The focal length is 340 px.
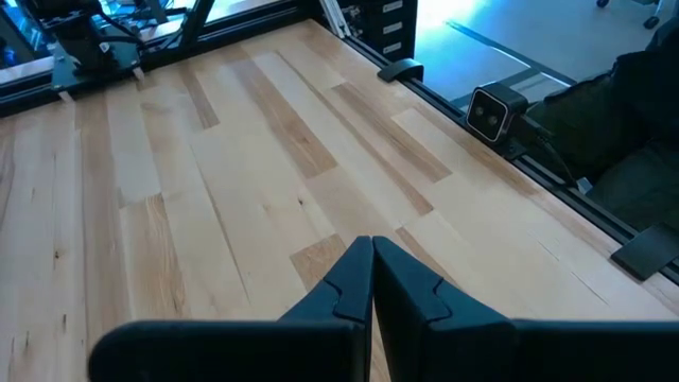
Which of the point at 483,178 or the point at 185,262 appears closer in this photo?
the point at 185,262

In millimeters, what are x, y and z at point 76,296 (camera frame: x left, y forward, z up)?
(232, 298, -90)

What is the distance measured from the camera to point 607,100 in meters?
0.725

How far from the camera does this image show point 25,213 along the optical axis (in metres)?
0.373

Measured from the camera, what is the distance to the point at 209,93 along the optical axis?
0.502 meters

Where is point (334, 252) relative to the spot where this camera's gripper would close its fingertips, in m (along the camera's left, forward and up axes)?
(0.017, 0.191, -0.031)

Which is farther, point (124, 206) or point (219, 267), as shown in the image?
point (124, 206)

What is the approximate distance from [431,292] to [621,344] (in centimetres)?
3.5

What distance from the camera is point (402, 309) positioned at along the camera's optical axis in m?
0.070

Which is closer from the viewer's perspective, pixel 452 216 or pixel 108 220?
pixel 452 216

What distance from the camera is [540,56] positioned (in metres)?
2.107

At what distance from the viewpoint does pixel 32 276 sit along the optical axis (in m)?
0.317

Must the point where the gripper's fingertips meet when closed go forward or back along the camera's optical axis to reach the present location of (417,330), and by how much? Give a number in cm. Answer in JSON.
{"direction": "back", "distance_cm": 4.8}

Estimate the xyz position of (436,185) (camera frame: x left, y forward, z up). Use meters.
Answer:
(-0.093, 0.339, 0.009)

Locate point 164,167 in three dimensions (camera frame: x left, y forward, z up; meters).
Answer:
(0.209, 0.402, 0.032)

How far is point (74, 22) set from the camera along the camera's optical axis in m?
0.489

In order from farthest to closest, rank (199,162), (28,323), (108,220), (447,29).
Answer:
1. (447,29)
2. (199,162)
3. (108,220)
4. (28,323)

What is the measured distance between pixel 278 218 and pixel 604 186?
0.672m

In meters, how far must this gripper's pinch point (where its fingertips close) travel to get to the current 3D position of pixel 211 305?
0.217

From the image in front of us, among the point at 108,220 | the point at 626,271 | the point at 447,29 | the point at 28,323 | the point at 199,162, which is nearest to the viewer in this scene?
the point at 626,271

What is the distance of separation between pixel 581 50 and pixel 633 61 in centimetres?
182.5

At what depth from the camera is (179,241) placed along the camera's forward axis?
0.326m

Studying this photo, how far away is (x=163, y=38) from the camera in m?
0.599

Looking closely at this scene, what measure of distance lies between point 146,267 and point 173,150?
0.168 meters

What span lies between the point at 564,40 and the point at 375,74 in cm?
236.6

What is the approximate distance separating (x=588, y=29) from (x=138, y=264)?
9.657 feet

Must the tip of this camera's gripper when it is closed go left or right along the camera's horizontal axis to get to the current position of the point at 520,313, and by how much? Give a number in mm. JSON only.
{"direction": "right", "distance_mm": 120}
